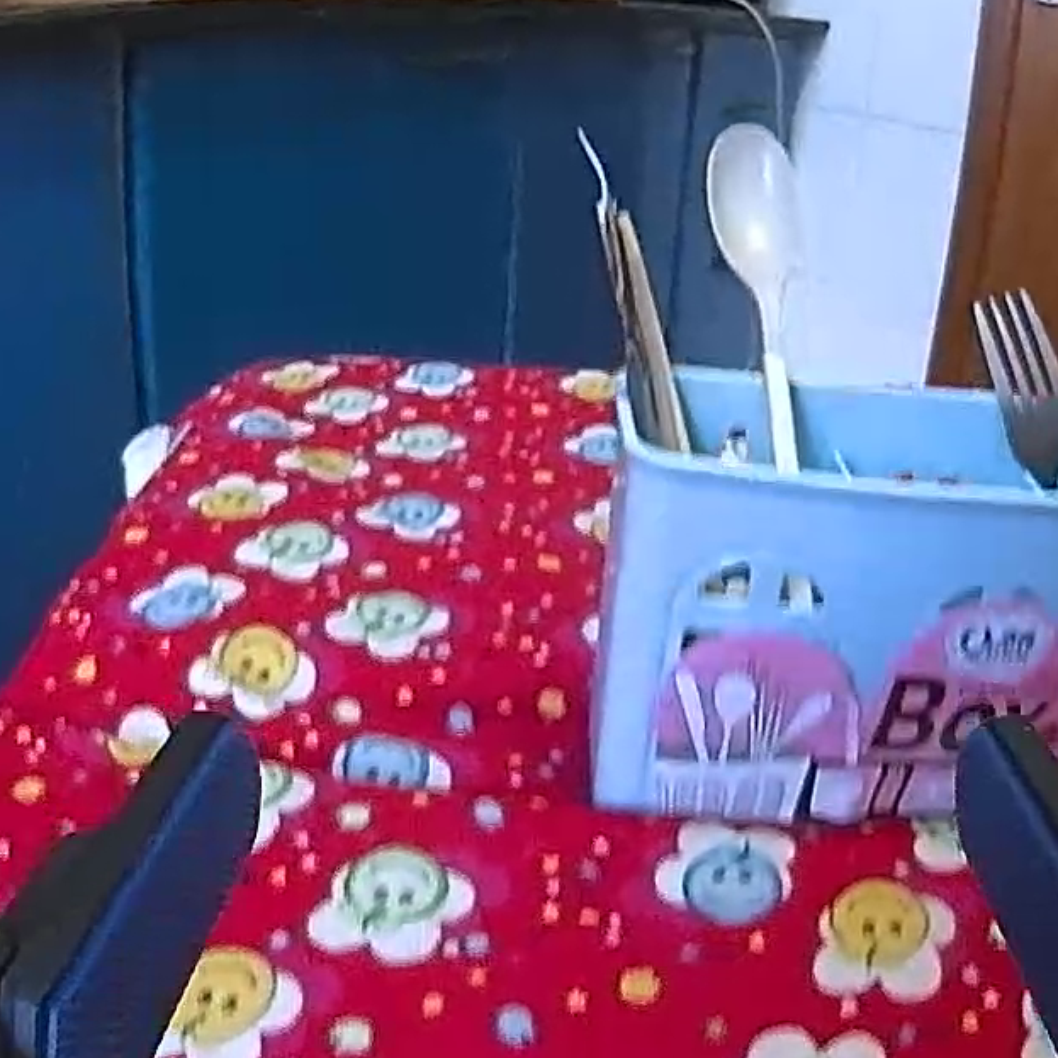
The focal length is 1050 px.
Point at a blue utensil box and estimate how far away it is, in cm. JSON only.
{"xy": [814, 634], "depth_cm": 25.5}
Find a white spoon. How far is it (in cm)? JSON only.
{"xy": [748, 167], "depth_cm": 31.0}
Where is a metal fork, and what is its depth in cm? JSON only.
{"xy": [1012, 335], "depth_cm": 29.9}
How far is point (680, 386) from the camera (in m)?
0.291
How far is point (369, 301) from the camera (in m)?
0.922
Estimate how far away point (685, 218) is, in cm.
141.1
